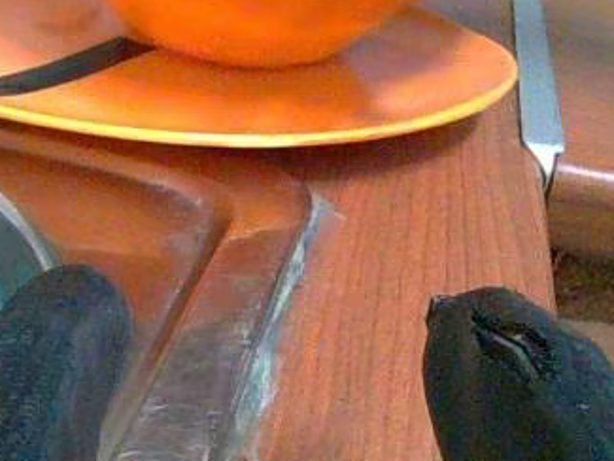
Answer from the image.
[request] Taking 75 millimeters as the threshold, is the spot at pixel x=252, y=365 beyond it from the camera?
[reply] yep
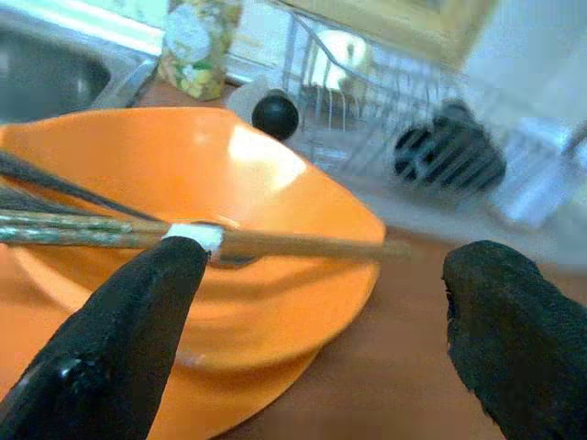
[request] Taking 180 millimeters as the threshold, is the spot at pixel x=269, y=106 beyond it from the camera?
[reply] yep
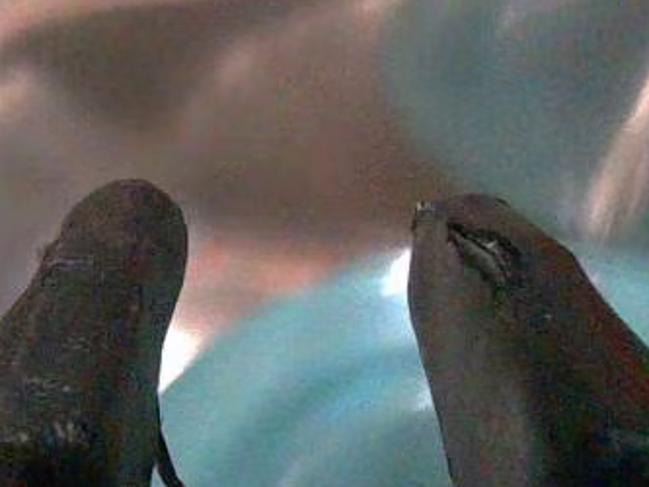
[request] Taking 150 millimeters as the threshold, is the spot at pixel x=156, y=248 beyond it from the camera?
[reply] nope
